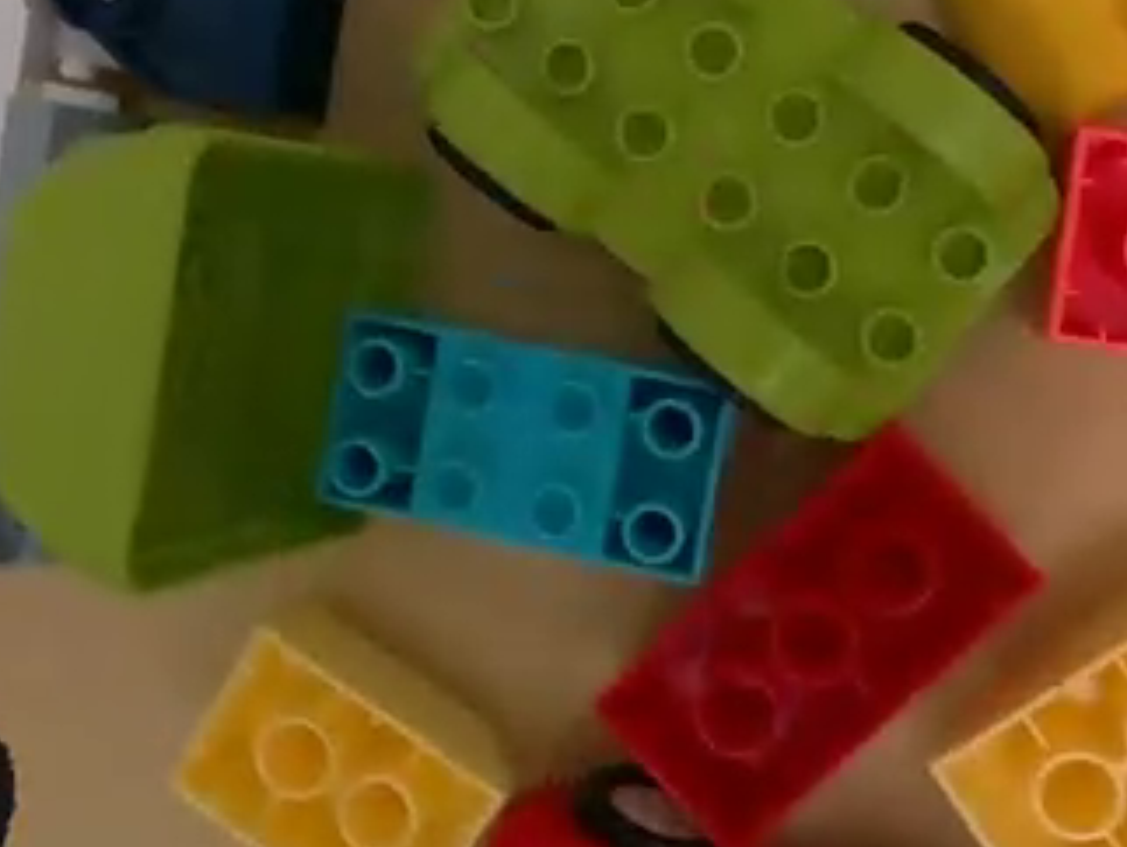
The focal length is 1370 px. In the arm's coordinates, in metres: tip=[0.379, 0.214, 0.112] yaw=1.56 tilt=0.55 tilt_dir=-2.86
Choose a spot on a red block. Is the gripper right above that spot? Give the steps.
Red block: pixel (883, 579)
Spot straight below the gripper: (781, 533)
Offset right in the picture ≈ 0.015 m
Offset up in the picture ≈ -0.007 m
Picture right, in the arm's axes = (cos(yaw), sin(yaw)) = (cos(1.56), sin(1.56)) = (0.011, 1.000)
Picture up, in the arm's axes = (-sin(yaw), cos(yaw)) = (-1.000, 0.011)
Move = offset right × picture right + offset up × picture up = 0.015 × (0.011, 1.000) + (-0.007) × (-1.000, 0.011) = (0.007, 0.015) m
Target = tip + move = (0.379, 0.214) + (0.007, 0.015) = (0.386, 0.229) m
Length of the move = √(0.007² + 0.015²) = 0.017 m
Lined up (within 0.02 m)? 0.017 < 0.02, so yes
